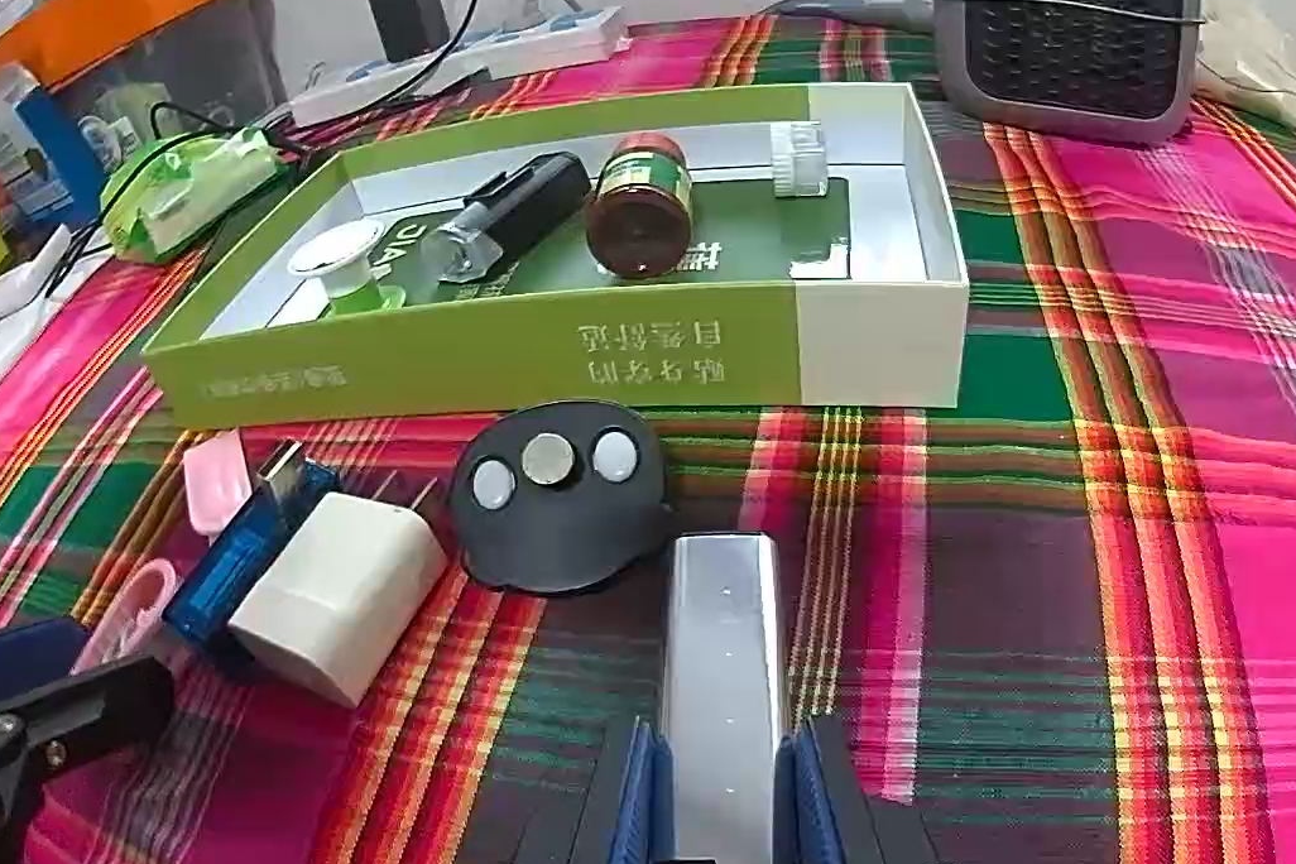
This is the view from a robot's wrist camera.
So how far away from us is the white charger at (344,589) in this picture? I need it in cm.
The depth of the white charger at (344,589) is 14.1 cm.
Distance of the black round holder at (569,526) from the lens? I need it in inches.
The distance between the lens and the black round holder at (569,526) is 6.0 in.
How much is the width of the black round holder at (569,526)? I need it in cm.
The black round holder at (569,526) measures 4.5 cm across.
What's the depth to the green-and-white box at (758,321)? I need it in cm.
The range from the camera to the green-and-white box at (758,321) is 16.6 cm.
